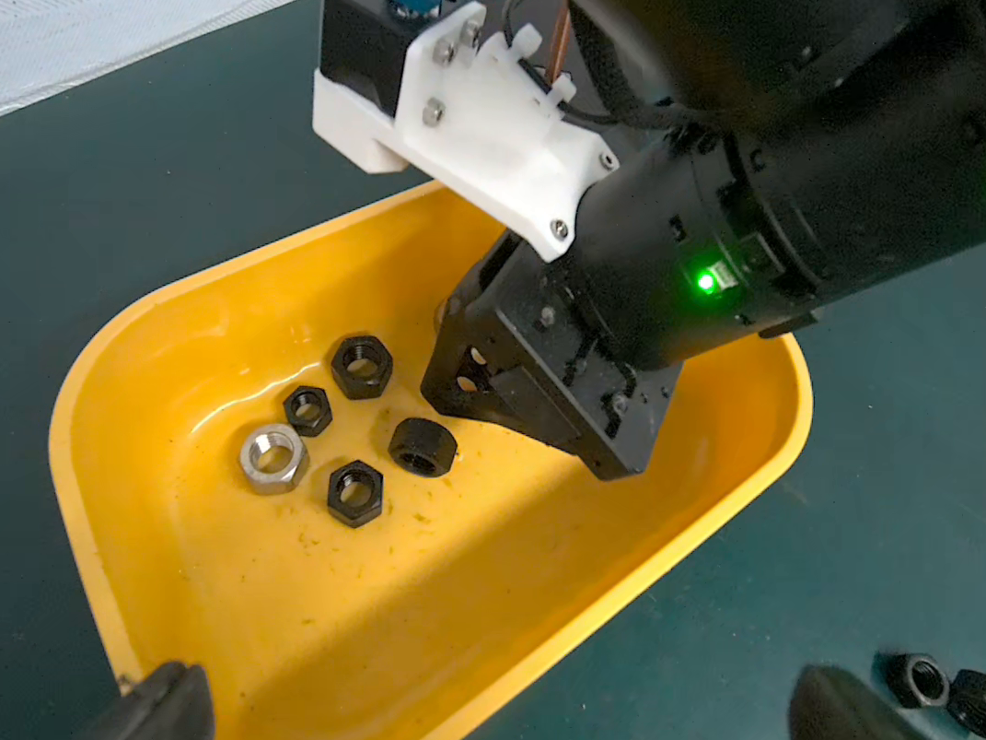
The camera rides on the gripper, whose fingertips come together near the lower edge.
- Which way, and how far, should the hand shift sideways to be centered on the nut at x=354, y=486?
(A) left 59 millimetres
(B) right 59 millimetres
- A
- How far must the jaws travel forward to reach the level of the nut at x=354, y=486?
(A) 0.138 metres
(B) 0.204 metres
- A
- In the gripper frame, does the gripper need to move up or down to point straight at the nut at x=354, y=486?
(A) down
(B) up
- A
